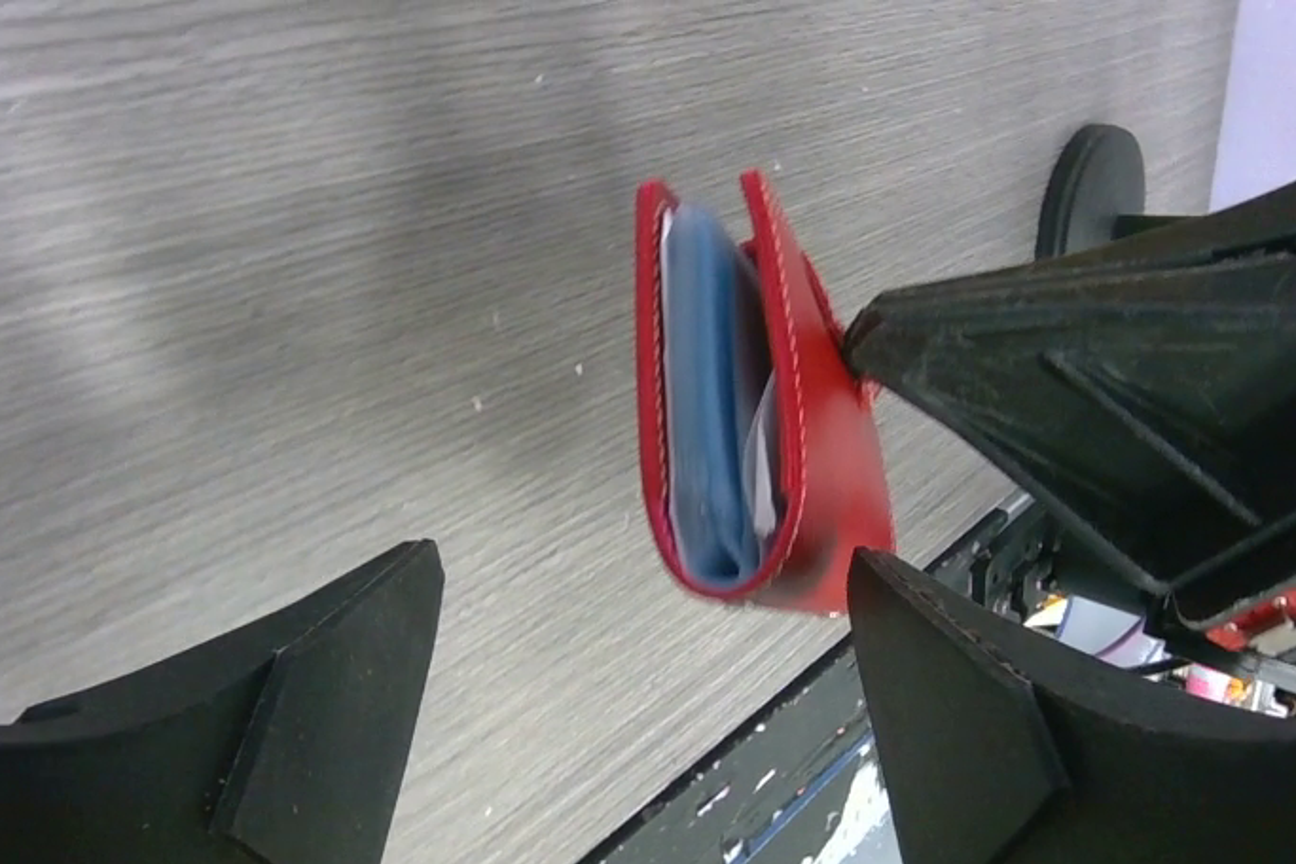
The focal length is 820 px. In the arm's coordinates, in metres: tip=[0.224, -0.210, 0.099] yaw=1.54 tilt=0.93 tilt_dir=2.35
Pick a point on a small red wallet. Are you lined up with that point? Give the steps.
Small red wallet: at (836, 520)
Going straight down, the gripper lands at: (637, 557)
Offset right in the picture ≈ 0.019 m
Offset up in the picture ≈ 0.011 m
Picture right, in the arm's axes = (cos(yaw), sin(yaw)) = (cos(1.54), sin(1.54)) = (0.031, 1.000)
Picture up, in the arm's axes = (-sin(yaw), cos(yaw)) = (-1.000, 0.031)
Move = offset right × picture right + offset up × picture up = 0.019 × (0.031, 1.000) + 0.011 × (-1.000, 0.031) = (-0.010, 0.019) m
Goal = tip + move = (0.224, -0.210) + (-0.010, 0.019) = (0.214, -0.191) m
Length of the move = √((-0.010)² + 0.019²) = 0.021 m
Lined up (within 0.02 m)? 0.021 ≥ 0.02, so no
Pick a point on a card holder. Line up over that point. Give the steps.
Card holder: at (758, 436)
Going straight down, the gripper lands at: (637, 557)
Offset right in the picture ≈ 0.006 m
Offset up in the picture ≈ 0.025 m
Picture right, in the arm's axes = (cos(yaw), sin(yaw)) = (cos(1.54), sin(1.54)) = (0.031, 1.000)
Picture up, in the arm's axes = (-sin(yaw), cos(yaw)) = (-1.000, 0.031)
Move = offset right × picture right + offset up × picture up = 0.006 × (0.031, 1.000) + 0.025 × (-1.000, 0.031) = (-0.025, 0.007) m
Goal = tip + move = (0.224, -0.210) + (-0.025, 0.007) = (0.199, -0.203) m
Length of the move = √((-0.025)² + 0.007²) = 0.026 m
Lined up to begin with (within 0.02 m)? 0.026 ≥ 0.02, so no
